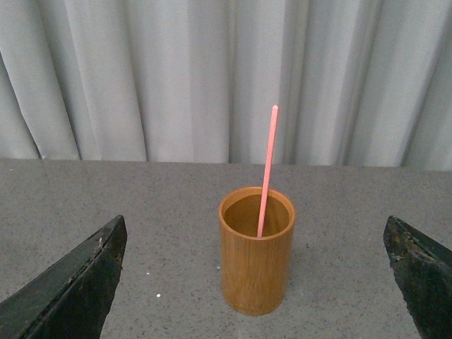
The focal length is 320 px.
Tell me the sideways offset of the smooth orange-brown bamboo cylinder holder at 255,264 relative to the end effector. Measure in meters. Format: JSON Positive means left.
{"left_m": -0.024}
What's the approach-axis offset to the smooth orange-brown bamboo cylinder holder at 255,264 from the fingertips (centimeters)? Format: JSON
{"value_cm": 14.3}
